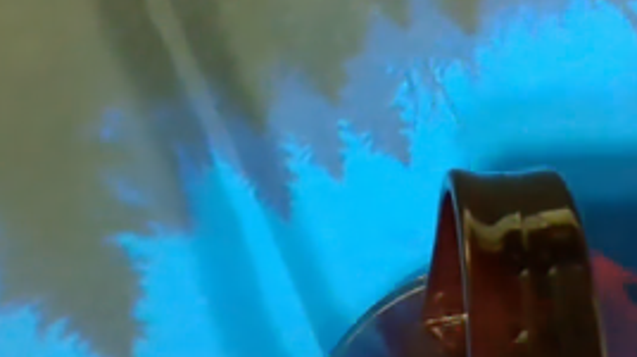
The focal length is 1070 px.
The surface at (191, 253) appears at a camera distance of 0.391 meters.
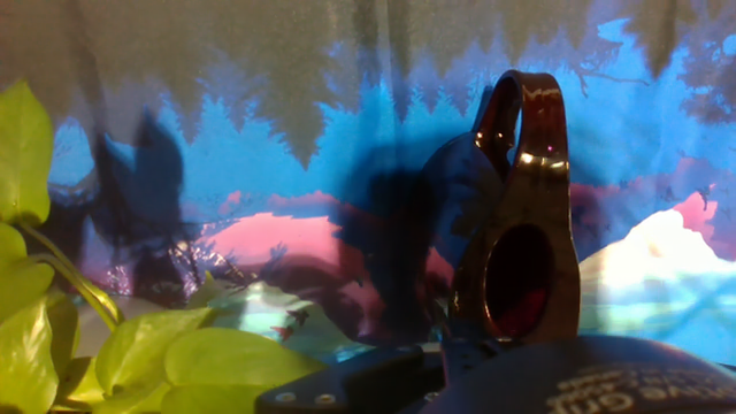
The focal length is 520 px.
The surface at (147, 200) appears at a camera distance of 0.417 meters.
